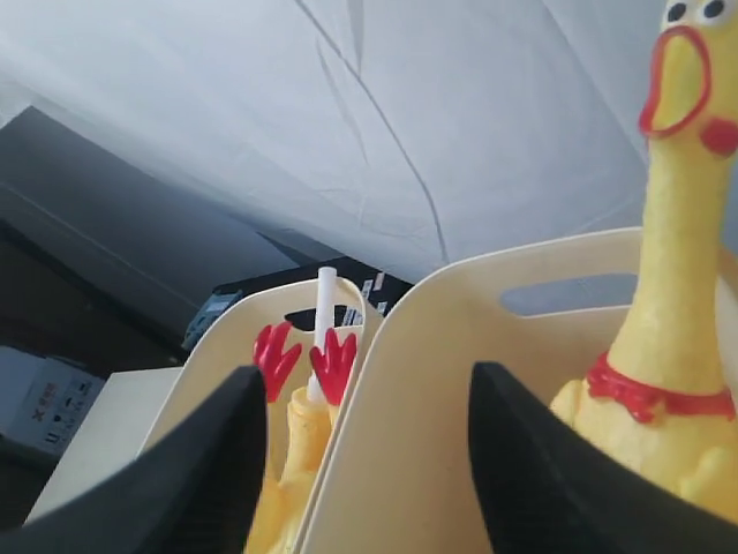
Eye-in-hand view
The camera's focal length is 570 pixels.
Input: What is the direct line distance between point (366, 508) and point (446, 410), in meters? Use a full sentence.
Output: Going straight from point (366, 508) to point (446, 410) covers 0.075 meters.
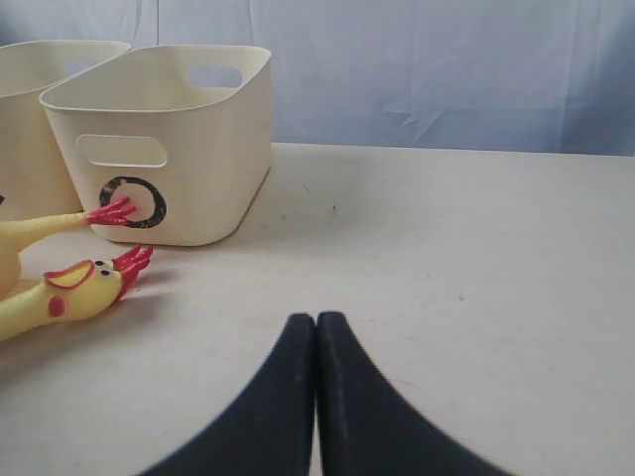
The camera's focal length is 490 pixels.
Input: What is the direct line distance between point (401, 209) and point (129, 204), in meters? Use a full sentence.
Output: Going straight from point (401, 209) to point (129, 204) covers 0.275 meters.
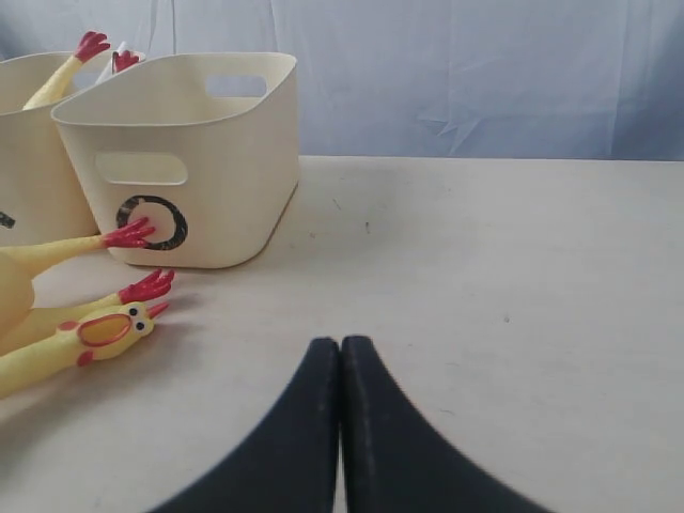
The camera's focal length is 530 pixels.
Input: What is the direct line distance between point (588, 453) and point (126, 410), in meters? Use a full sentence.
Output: Going straight from point (588, 453) to point (126, 410) covers 0.285 meters.
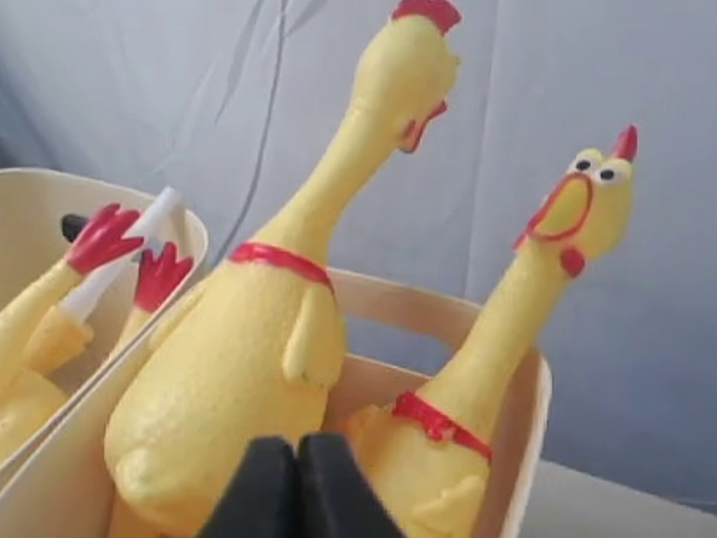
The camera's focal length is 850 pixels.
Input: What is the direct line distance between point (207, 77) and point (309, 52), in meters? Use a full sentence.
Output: Going straight from point (207, 77) to point (309, 52) covers 0.094 meters.
